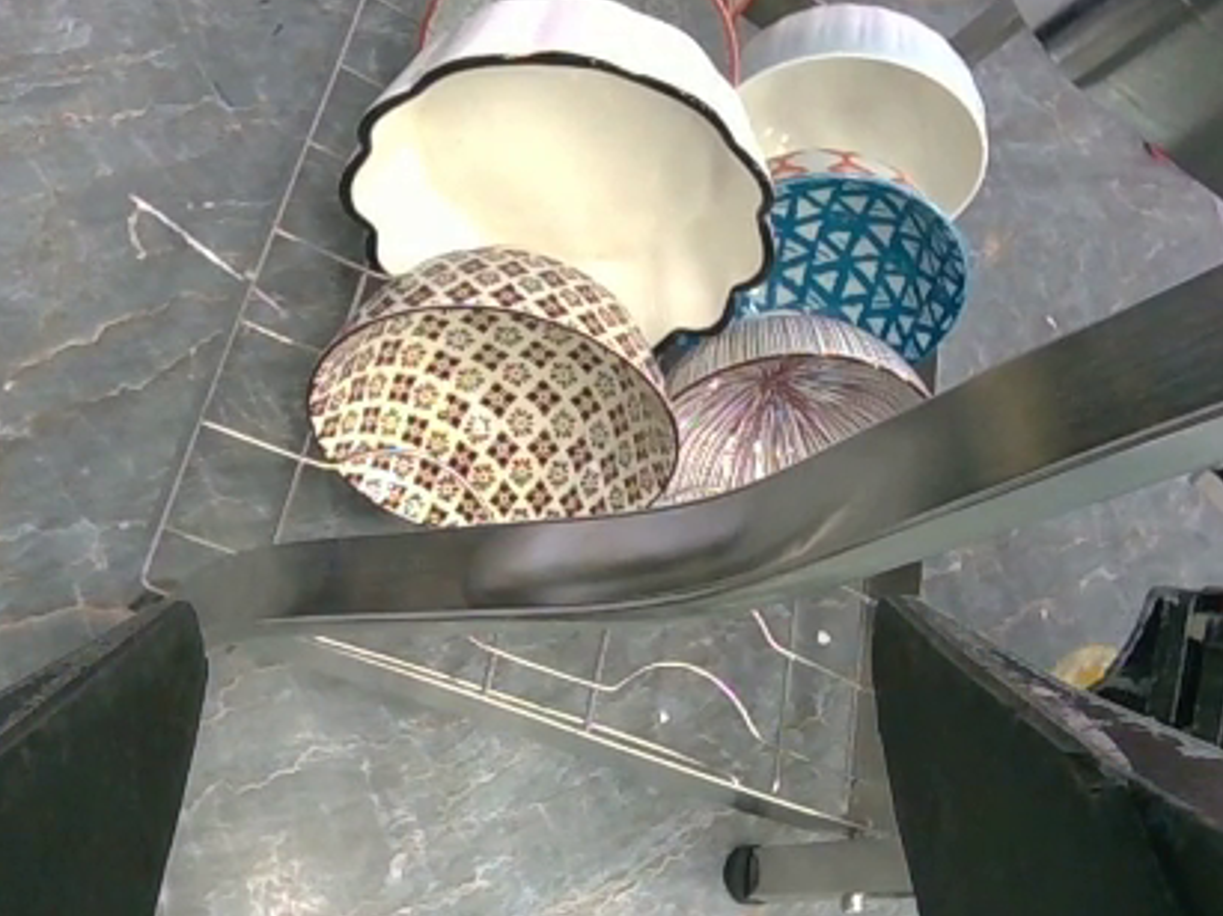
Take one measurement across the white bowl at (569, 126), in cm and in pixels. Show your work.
Physical size ≈ 12.8 cm
Edges: (376, 102), (767, 208)
Size in the image = sqrt((767 - 376)^2 + (208 - 102)^2) = 405 px
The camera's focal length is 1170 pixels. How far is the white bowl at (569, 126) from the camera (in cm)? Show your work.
Distance from the camera = focal length * physical size / size in the image = 1170 * 12.8 / 405 = 37.0 cm
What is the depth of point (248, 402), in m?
0.422
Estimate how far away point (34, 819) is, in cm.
9.9
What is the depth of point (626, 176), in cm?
38.4
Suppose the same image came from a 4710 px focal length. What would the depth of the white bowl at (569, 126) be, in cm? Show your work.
Distance from the camera = focal length * physical size / size in the image = 4710 * 12.8 / 405 = 148.9 cm
